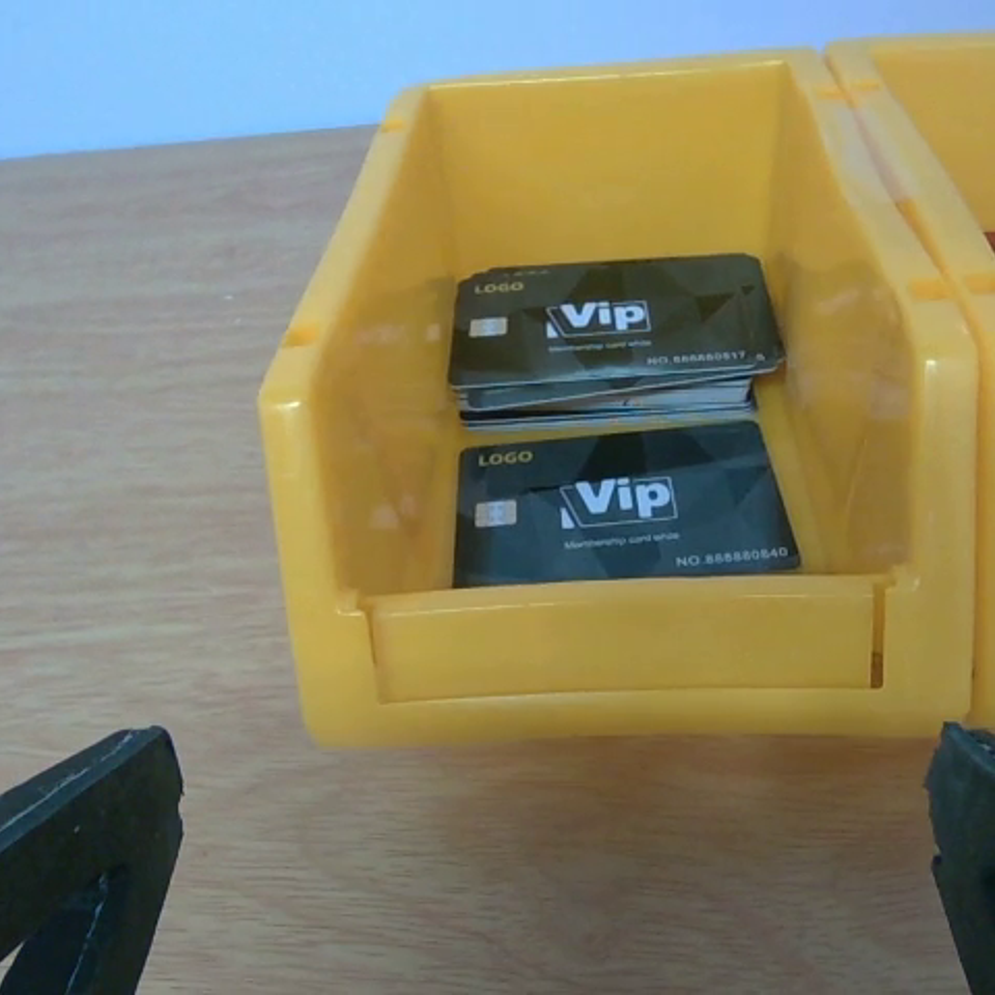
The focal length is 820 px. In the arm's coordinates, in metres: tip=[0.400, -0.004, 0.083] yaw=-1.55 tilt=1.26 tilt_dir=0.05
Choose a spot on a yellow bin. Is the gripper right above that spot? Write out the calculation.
Yellow bin: at (738, 154)
Going straight down, the gripper lands at: (585, 965)
Gap right in the image ≈ 0.054 m
Gap up in the image ≈ 0.195 m
Image right, in the arm's axes = (cos(yaw), sin(yaw)) = (cos(-1.55), sin(-1.55)) = (0.021, -1.000)
Image up, in the arm's axes = (-sin(yaw), cos(yaw)) = (1.000, 0.021)
Move = gap right × image right + gap up × image up = 0.054 × (0.021, -1.000) + 0.195 × (1.000, 0.021) = (0.196, -0.050) m
New position = tip + move = (0.400, -0.004) + (0.196, -0.050) = (0.596, -0.054) m
Distance to move = √(0.196² + (-0.050)²) = 0.202 m
Lined up (within 0.02 m)? 0.202 ≥ 0.02, so no
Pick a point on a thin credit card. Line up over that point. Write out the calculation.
Thin credit card: at (664, 502)
Going straight down, the gripper lands at: (585, 965)
Gap right in the image ≈ 0.024 m
Gap up in the image ≈ 0.108 m
Image right, in the arm's axes = (cos(yaw), sin(yaw)) = (cos(-1.55), sin(-1.55)) = (0.021, -1.000)
Image up, in the arm's axes = (-sin(yaw), cos(yaw)) = (1.000, 0.021)
Move = gap right × image right + gap up × image up = 0.024 × (0.021, -1.000) + 0.108 × (1.000, 0.021) = (0.109, -0.022) m
New position = tip + move = (0.400, -0.004) + (0.109, -0.022) = (0.509, -0.026) m
Distance to move = √(0.109² + (-0.022)²) = 0.111 m
Lined up to begin with (within 0.02 m)? 0.111 ≥ 0.02, so no
